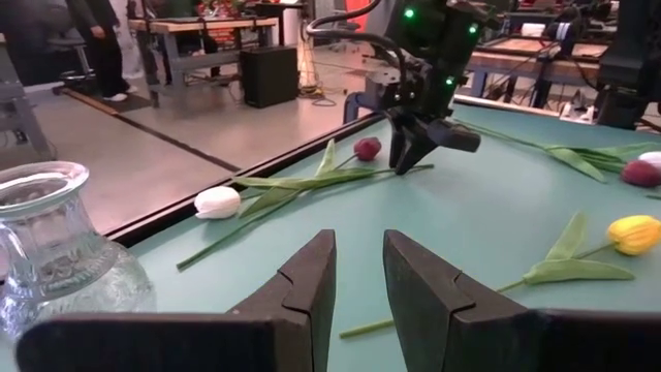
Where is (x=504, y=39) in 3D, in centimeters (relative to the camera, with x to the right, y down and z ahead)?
(101.3, -87.8, 195.4)

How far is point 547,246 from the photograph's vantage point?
32.8 centimetres

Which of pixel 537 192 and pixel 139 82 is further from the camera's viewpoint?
pixel 139 82

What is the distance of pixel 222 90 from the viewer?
4230mm

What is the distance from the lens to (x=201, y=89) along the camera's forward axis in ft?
13.831

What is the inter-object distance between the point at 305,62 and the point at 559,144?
4335 millimetres

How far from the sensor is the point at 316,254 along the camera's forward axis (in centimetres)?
8.4

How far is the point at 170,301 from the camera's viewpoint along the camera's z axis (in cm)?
26.3

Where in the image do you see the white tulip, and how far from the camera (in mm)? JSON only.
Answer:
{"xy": [218, 202], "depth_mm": 351}

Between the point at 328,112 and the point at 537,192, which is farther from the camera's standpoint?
the point at 328,112

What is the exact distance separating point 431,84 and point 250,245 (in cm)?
26.9

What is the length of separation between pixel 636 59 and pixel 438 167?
0.350 meters

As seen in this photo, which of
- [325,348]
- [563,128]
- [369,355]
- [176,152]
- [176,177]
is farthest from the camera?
[176,152]

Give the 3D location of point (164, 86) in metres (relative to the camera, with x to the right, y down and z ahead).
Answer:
(-1.779, -1.086, 3.521)

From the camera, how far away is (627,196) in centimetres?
41.0

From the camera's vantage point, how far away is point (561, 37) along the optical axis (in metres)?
1.343

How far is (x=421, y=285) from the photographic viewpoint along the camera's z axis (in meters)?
0.072

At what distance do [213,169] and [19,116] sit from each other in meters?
1.413
